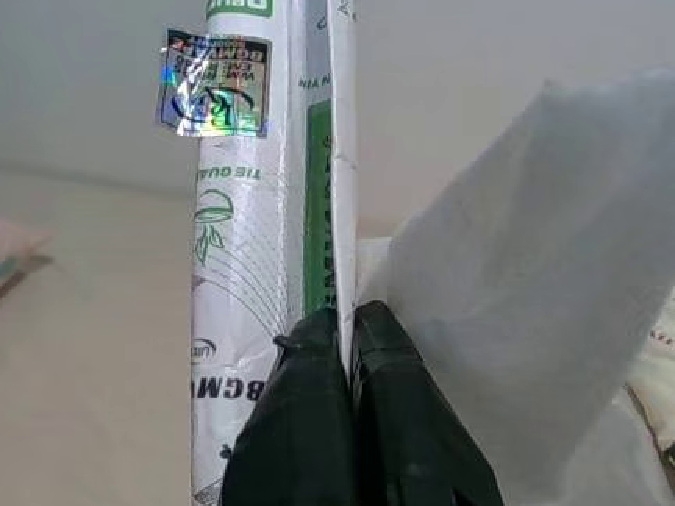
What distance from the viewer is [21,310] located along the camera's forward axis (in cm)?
74.8

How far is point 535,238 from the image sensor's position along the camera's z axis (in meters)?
0.092

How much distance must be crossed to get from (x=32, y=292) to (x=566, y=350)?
0.799m

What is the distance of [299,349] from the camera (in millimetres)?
86

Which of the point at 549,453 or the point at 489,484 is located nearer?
the point at 489,484

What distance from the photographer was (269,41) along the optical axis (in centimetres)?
13.8

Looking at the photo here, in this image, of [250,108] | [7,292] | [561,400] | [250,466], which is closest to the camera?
[250,466]

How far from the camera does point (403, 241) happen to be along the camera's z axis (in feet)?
0.400

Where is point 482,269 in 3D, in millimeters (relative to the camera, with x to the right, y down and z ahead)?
(22, 3, 102)

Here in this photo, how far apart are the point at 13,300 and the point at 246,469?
794 mm

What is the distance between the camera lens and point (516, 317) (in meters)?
0.097

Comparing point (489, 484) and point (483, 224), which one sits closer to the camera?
point (489, 484)

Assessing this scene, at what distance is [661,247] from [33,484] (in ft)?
1.949

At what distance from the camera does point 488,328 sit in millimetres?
100

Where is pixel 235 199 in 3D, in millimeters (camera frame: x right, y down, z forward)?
(-20, -10, 122)

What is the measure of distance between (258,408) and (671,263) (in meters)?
0.054

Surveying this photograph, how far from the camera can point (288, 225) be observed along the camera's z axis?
0.120 m
